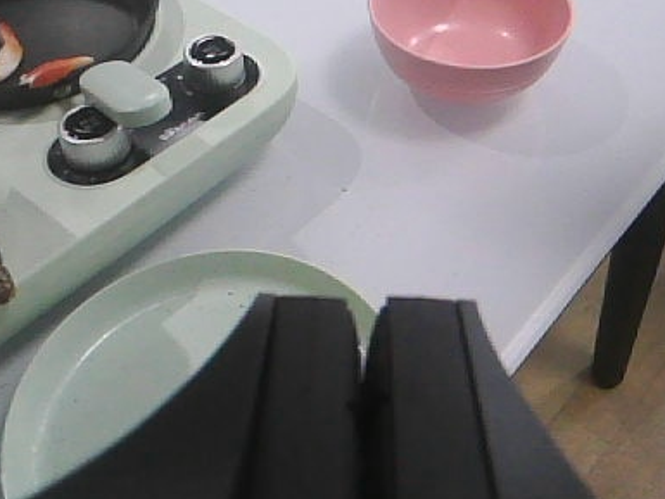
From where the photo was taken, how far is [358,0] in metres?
0.647

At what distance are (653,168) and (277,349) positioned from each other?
479mm

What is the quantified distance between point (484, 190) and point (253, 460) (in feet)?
1.474

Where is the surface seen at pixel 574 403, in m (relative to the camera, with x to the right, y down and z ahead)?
(0.365, 0.230, 1.297)

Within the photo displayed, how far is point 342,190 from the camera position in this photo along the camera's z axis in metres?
0.518

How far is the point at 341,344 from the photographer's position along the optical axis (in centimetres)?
10.4

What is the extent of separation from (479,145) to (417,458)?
476 millimetres

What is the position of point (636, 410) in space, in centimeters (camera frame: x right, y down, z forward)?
(45.7, 23.9, 129.0)

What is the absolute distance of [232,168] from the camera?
488 mm

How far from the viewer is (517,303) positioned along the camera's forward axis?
1.520 ft

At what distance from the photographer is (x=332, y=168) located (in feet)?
1.742

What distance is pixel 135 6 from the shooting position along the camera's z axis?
1.779 ft

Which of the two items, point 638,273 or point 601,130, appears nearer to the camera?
point 601,130

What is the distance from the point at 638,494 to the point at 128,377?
97.7 cm

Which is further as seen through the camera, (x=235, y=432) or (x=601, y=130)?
(x=601, y=130)

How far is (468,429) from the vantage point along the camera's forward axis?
0.284ft

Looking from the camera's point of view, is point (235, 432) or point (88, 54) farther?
point (88, 54)

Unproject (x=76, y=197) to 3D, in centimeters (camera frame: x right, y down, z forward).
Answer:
(-12.9, -2.7, 43.5)

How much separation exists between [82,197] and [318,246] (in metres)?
0.133

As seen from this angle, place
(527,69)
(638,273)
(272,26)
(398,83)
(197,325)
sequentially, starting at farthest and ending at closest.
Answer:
(638,273)
(272,26)
(398,83)
(527,69)
(197,325)

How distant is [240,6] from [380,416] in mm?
593

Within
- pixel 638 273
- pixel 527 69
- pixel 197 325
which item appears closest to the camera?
pixel 197 325

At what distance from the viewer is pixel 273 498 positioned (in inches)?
3.10
